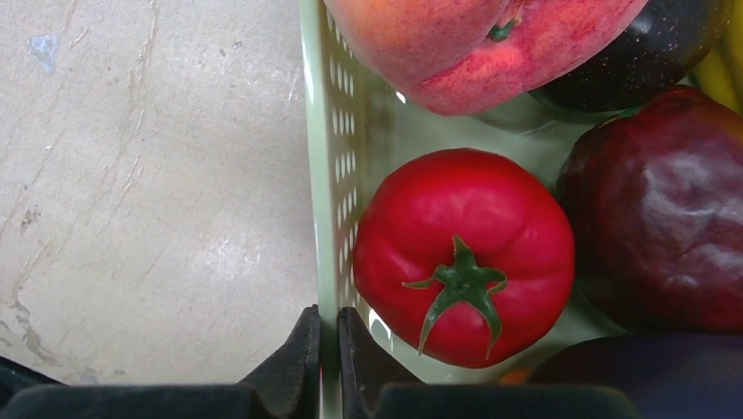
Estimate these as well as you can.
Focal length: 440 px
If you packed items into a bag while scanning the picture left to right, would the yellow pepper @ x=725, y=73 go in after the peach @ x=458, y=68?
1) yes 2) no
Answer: 1)
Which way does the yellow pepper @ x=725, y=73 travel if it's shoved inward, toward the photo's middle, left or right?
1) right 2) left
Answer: 2)
